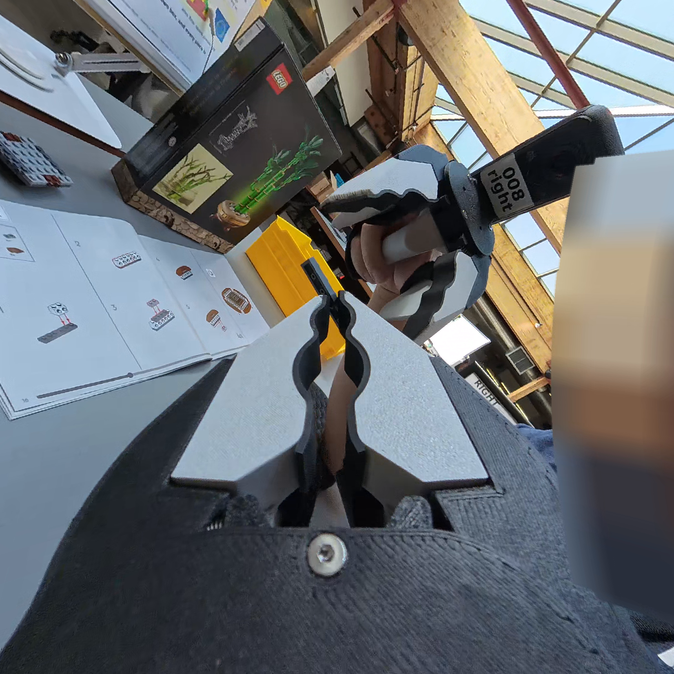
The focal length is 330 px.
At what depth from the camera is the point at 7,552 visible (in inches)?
6.27

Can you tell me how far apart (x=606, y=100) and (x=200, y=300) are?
23.036 ft

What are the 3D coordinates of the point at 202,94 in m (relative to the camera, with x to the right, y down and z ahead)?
(-0.158, -0.286, 0.375)

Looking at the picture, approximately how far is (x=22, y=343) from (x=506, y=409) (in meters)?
1.04

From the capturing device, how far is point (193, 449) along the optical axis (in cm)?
7.1

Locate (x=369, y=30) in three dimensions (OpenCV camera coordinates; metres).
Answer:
(0.407, -3.893, 4.006)

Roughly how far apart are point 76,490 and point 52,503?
0.043 feet

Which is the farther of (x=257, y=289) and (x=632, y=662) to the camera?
(x=257, y=289)

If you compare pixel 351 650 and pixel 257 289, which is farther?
pixel 257 289

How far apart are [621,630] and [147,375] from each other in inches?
12.35

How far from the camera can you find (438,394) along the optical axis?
84 millimetres

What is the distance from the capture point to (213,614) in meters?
0.05

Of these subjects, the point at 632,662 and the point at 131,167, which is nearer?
the point at 632,662

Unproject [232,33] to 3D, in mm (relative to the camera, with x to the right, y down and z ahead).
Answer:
(-145, -424, 441)

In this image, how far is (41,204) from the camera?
29.1 centimetres

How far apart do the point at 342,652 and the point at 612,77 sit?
7297mm

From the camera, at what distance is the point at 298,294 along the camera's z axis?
65.1 cm

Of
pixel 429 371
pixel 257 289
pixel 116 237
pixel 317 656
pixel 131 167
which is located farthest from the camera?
pixel 257 289

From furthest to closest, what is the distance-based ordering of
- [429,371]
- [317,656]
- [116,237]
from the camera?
[116,237] → [429,371] → [317,656]

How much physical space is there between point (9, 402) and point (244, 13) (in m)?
0.54

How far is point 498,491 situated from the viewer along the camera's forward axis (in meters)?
0.06

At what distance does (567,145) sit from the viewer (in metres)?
0.20

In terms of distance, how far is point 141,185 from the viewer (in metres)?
0.40
